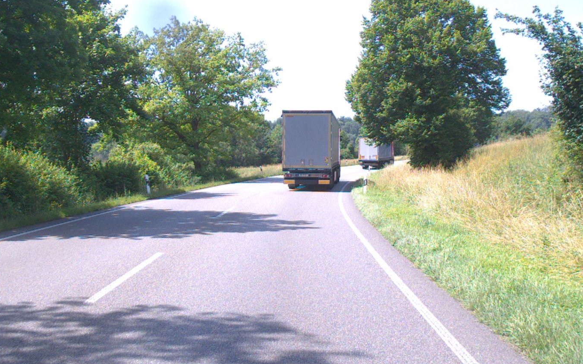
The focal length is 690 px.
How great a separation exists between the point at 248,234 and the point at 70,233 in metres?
3.87

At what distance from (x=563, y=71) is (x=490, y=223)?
366 cm

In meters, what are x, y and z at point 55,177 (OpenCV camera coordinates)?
(-8.89, -0.19, 26.11)

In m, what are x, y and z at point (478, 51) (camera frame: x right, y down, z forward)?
(11.42, -7.58, 42.20)

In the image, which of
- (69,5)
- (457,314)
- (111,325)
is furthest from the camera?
(69,5)

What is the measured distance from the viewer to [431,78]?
43.1 meters

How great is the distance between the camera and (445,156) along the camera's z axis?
42999 millimetres

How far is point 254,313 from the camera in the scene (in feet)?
23.6

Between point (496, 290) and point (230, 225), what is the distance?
10271 mm

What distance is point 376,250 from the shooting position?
12540 mm

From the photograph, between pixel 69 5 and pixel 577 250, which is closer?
pixel 577 250

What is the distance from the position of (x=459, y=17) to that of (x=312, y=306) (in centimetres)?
4026

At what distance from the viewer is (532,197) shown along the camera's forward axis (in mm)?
20215

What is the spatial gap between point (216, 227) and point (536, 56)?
812 cm

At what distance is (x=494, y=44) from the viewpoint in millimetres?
43347

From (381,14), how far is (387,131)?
7304 millimetres

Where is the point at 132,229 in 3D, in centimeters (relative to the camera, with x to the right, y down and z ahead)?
(-365, 103, 1602)

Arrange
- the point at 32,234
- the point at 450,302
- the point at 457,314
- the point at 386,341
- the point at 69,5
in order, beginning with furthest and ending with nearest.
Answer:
the point at 69,5 → the point at 32,234 → the point at 450,302 → the point at 457,314 → the point at 386,341

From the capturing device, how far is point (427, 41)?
42.7 m

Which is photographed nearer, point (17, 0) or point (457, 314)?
point (457, 314)

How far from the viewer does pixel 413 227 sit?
48.7ft

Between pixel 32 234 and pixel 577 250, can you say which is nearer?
pixel 577 250

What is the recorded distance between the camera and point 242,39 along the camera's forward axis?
175 ft
